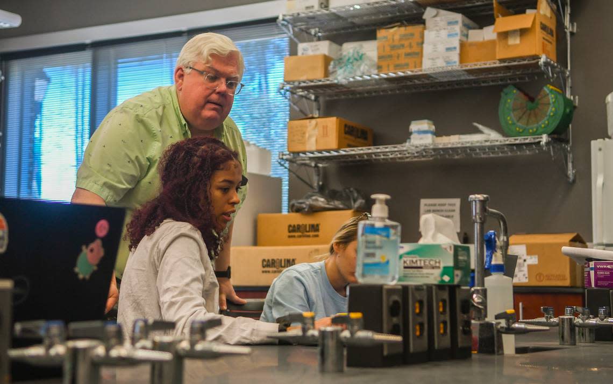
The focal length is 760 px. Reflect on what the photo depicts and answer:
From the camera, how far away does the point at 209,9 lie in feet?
17.9

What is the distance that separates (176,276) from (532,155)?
3170mm

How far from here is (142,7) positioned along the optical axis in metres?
5.71

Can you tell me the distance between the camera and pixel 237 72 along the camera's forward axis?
2611 mm

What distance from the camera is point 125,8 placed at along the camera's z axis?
5.78 meters

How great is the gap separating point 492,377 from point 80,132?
5212mm

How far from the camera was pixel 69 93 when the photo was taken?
6.00m

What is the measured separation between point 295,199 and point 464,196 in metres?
1.11

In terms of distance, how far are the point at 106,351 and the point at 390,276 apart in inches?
24.3

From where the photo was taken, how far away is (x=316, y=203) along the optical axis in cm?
435

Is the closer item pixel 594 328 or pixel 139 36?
pixel 594 328

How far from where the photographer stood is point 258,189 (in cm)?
474

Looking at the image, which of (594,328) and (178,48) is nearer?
(594,328)

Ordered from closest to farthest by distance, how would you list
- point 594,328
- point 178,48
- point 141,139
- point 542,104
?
point 594,328 < point 141,139 < point 542,104 < point 178,48

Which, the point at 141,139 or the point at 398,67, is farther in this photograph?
the point at 398,67

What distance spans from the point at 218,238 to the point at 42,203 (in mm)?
1010

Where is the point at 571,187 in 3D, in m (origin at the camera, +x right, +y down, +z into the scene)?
(1.47, -0.02, 4.20)

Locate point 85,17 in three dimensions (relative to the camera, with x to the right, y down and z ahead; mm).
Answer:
(-1723, -1360, 5938)

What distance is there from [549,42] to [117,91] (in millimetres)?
3264

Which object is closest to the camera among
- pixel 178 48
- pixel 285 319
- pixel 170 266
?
pixel 285 319

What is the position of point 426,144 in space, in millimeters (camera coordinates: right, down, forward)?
(659, -264, 4191)

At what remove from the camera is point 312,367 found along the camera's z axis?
3.91ft

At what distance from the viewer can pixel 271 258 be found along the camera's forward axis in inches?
168
